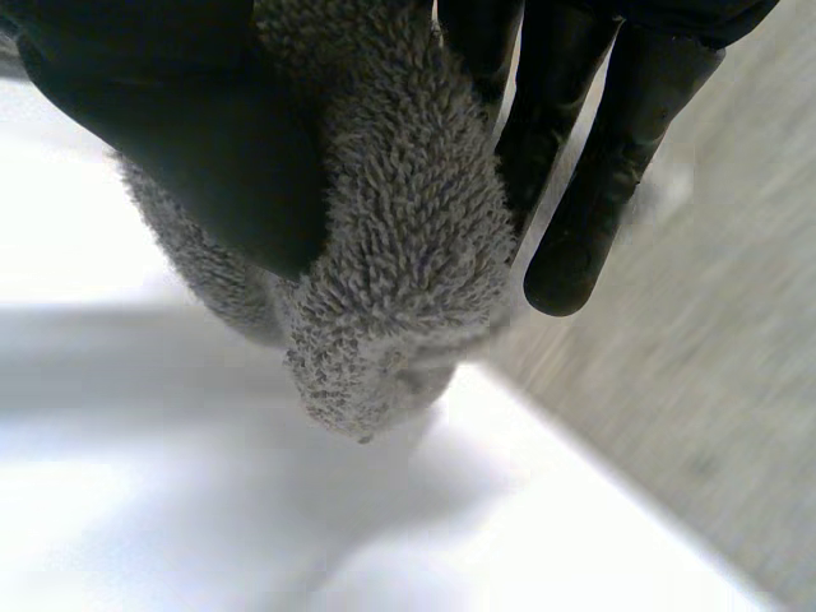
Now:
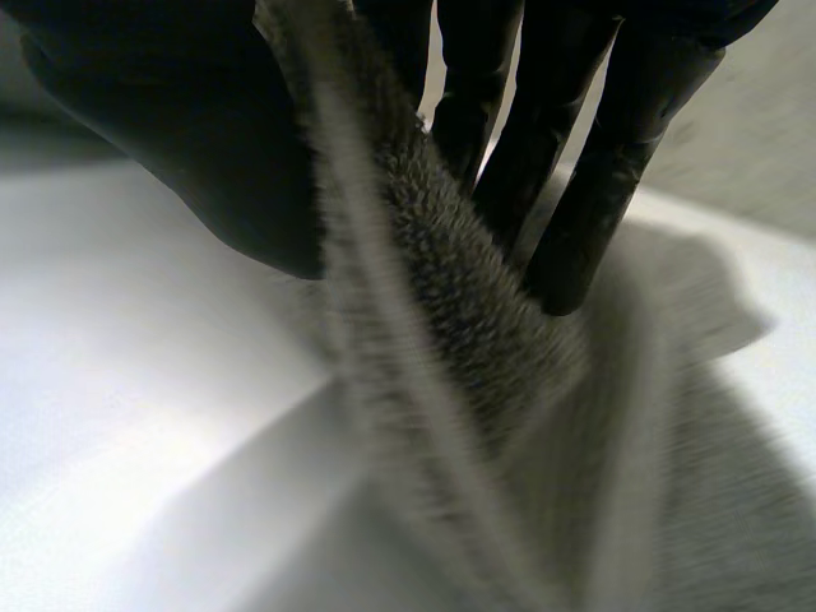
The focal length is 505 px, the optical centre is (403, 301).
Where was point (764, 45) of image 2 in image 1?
[790, 419]
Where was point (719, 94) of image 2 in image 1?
[737, 445]
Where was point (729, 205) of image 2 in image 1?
[726, 562]
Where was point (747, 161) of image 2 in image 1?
[754, 524]
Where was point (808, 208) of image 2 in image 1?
out of view
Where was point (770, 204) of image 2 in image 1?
[771, 582]
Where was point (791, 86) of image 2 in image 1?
[812, 470]
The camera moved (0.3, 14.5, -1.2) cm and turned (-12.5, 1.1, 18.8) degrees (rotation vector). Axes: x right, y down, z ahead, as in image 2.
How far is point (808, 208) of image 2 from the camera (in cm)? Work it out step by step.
Same point in image 1: out of view, so can't triangulate
Depth by eye ≈ 54.1 cm
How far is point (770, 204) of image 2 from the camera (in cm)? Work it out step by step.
Same point in image 1: (771, 582)
Lens distortion: small
Without the rotation = (771, 582) rotated by (12.5, -1.1, -18.8) degrees = (781, 334)
Disparity in y = 334 - 204 = 130 px
Pixels from centre = 334 - 301 = 33 px
Depth = (focal length * move down - pixels from centre * move ahead) / disparity = (505 * 14.5 - 33 * (-1.2)) / 130 = (7322.5 - (-39.6)) / 130 = 7362.1 / 130 = 56.6 cm
